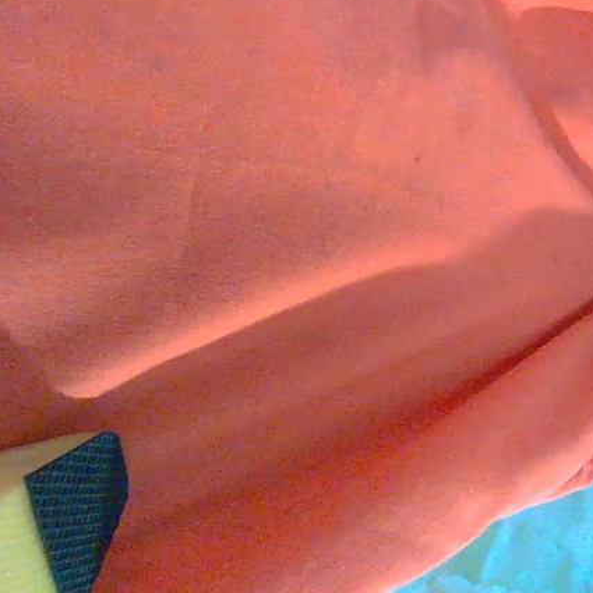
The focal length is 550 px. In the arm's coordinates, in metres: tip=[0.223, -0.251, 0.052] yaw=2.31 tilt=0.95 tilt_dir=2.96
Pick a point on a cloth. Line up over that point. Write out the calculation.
Cloth: pixel (350, 203)
Going straight down, the gripper lands at: (247, 389)
Error right in the image ≈ 0.026 m
Error up in the image ≈ 0.043 m
Image right, in the arm's axes = (cos(yaw), sin(yaw)) = (cos(2.31), sin(2.31)) = (-0.674, 0.739)
Image up, in the arm's axes = (-sin(yaw), cos(yaw)) = (-0.739, -0.674)
Move = error right · image right + error up · image up = 0.026 · (-0.674, 0.739) + 0.043 · (-0.739, -0.674) = (-0.049, -0.010) m
Goal = tip + move = (0.223, -0.251) + (-0.049, -0.010) = (0.174, -0.261) m
Distance to move = √((-0.049)² + (-0.010)²) = 0.050 m
Lined up to begin with (within 0.02 m)? 0.050 ≥ 0.02, so no
